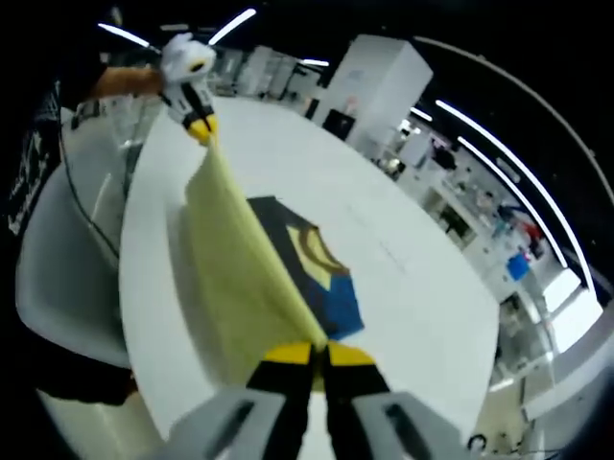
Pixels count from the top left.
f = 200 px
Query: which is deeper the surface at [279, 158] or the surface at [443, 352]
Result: The surface at [279, 158].
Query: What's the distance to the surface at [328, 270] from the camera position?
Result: 37.1 centimetres.
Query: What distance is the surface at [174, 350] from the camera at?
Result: 17.6 centimetres.
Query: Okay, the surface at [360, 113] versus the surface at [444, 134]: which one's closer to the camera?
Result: The surface at [360, 113].
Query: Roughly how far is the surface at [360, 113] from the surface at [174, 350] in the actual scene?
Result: 298.4 centimetres.
